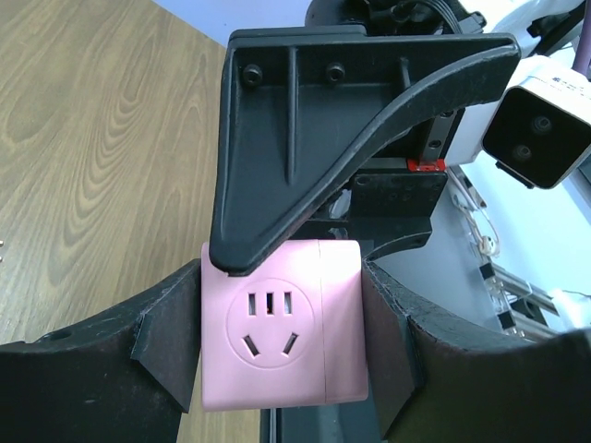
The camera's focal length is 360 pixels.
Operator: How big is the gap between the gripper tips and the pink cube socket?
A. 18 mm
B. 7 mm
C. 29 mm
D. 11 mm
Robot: C.
